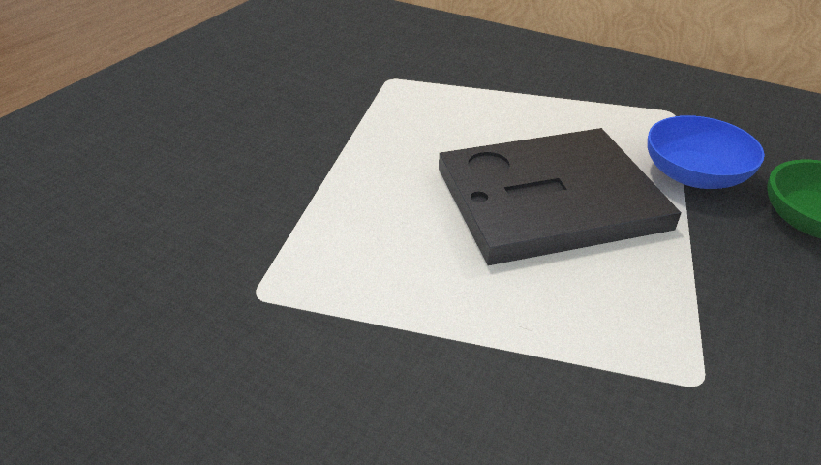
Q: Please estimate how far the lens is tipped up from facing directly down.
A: 49°.
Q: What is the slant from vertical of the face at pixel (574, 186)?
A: 90°.
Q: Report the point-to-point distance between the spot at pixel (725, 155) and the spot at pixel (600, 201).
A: 14 centimetres.
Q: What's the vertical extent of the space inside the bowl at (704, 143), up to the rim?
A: 2 centimetres.
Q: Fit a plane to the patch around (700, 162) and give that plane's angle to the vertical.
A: 90°.
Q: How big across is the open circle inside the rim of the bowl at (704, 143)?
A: 8 centimetres.
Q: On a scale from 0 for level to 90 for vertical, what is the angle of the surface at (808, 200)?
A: 0°.
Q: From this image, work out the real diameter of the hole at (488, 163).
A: 3 centimetres.
